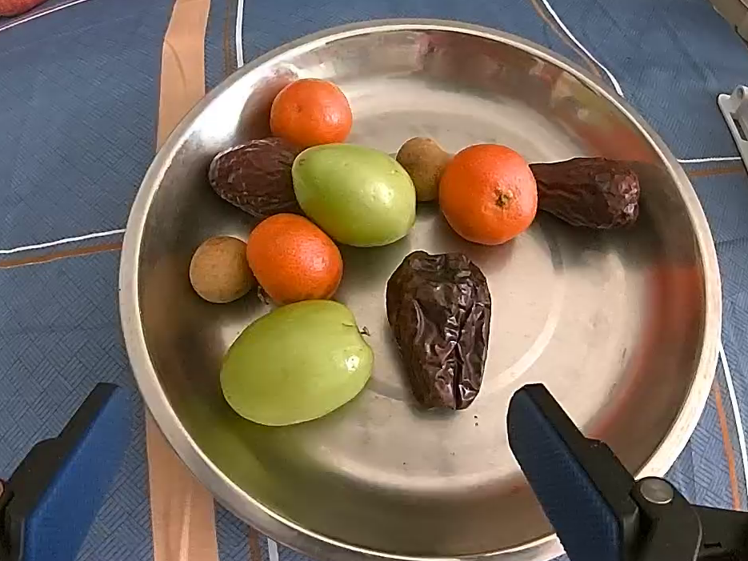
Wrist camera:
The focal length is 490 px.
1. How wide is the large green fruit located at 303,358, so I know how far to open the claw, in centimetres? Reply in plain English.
To fit around the large green fruit located at 303,358, the fingers should spread 4.8 centimetres.
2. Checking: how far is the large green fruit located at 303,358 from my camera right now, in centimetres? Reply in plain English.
From the viewpoint of this photo, the large green fruit located at 303,358 is 14.8 centimetres away.
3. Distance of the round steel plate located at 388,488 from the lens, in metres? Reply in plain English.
Relative to the camera, the round steel plate located at 388,488 sits at a depth of 0.155 metres.
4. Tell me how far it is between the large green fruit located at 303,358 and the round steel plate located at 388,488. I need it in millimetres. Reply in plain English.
The Euclidean distance from the large green fruit located at 303,358 to the round steel plate located at 388,488 measures 57 millimetres.
